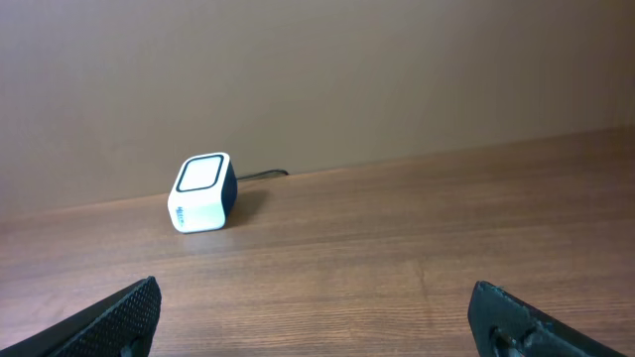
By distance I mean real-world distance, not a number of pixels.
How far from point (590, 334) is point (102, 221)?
723 millimetres

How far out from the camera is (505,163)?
1.713ft

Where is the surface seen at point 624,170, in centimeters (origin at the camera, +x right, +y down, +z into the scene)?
(43.0, -1.0, 44.3)

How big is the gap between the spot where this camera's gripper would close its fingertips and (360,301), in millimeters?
250

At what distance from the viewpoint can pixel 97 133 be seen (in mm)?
626

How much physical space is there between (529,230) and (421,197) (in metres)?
0.144

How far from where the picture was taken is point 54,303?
0.413 metres

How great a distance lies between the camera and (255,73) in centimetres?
55.9

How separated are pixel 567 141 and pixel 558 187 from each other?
0.174 m

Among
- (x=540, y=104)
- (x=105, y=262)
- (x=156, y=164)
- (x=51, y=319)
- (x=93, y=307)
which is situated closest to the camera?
(x=93, y=307)

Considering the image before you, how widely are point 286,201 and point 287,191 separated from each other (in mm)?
37

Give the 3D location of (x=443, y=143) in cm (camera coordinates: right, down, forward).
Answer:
(23.9, -6.3, 59.7)

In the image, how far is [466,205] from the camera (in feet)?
1.434

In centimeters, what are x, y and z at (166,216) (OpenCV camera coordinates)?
(-26.8, 7.1, 57.9)

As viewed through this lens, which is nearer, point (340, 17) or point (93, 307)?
point (93, 307)

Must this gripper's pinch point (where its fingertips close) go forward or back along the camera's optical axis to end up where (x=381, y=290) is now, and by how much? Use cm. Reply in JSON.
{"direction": "forward", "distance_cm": 23.6}

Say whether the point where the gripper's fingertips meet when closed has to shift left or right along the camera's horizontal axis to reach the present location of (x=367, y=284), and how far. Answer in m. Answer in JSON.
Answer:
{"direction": "right", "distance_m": 0.057}

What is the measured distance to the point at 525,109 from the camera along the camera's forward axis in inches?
22.04

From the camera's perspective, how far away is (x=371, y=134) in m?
0.597

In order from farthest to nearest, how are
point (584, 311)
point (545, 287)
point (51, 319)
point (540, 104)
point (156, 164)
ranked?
1. point (156, 164)
2. point (540, 104)
3. point (51, 319)
4. point (545, 287)
5. point (584, 311)

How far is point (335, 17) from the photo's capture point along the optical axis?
0.512 metres

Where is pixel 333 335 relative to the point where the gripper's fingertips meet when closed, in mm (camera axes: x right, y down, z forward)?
(18, 110, 198)

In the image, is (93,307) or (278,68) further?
(278,68)

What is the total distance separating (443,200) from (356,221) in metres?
0.127

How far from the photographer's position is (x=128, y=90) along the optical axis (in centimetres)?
58.5

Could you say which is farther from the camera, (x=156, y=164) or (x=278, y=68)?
(x=156, y=164)

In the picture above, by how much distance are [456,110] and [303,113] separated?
27.3cm
